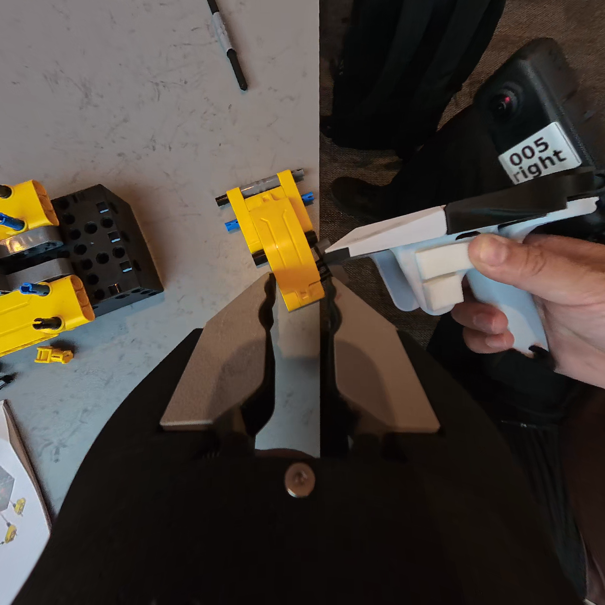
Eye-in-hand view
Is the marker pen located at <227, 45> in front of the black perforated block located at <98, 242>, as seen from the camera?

no

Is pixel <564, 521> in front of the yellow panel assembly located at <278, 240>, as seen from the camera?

no

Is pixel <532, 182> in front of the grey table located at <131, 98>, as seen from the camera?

yes

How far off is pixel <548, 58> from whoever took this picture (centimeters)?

Somewhere near 14.4 cm.

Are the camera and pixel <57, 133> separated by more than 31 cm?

no

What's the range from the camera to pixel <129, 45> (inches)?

6.1 in, roughly.

